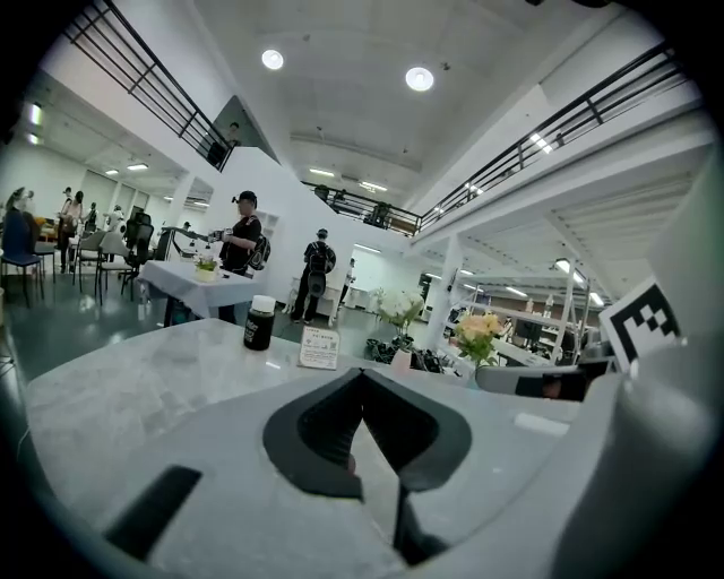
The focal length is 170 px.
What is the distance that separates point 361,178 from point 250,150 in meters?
4.33

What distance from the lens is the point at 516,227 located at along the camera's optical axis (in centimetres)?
228.5

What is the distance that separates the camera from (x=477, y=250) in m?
3.49

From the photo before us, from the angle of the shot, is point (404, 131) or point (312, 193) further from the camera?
point (404, 131)

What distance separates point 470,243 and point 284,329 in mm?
4071

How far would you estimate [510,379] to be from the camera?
107 mm

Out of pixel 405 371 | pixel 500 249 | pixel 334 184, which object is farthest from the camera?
pixel 334 184

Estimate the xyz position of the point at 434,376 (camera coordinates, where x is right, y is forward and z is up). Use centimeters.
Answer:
(29.3, 61.7, -36.9)

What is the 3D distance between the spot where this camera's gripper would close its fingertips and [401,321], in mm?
357

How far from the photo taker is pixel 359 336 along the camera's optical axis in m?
3.23

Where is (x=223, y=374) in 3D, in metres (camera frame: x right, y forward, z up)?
(-0.313, 0.297, -0.203)

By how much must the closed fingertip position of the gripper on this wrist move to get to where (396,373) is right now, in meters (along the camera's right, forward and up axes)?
(0.089, 0.344, -0.201)

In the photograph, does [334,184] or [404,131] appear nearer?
[404,131]

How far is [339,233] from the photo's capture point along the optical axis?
12.280 feet

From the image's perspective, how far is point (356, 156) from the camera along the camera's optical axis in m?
5.47

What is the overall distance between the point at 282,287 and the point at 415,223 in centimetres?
452.9

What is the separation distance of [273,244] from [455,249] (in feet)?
12.05

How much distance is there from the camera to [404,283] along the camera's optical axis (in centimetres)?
578.1

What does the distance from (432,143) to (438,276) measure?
4.38 meters

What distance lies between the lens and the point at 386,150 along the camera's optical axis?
510.2 cm

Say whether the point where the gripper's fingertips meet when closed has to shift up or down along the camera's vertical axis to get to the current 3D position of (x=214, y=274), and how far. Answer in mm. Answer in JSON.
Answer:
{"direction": "up", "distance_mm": 126}

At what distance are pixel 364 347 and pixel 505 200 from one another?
3023mm

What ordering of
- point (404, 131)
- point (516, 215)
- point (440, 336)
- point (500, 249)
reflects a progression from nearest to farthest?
point (516, 215) < point (440, 336) < point (500, 249) < point (404, 131)

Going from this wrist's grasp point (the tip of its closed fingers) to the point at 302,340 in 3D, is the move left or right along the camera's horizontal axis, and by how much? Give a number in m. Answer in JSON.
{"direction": "left", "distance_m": 0.182}

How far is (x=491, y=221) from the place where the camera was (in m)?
2.08

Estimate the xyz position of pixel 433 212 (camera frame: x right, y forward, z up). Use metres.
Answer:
(2.169, 4.778, 2.231)

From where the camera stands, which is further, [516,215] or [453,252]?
[453,252]
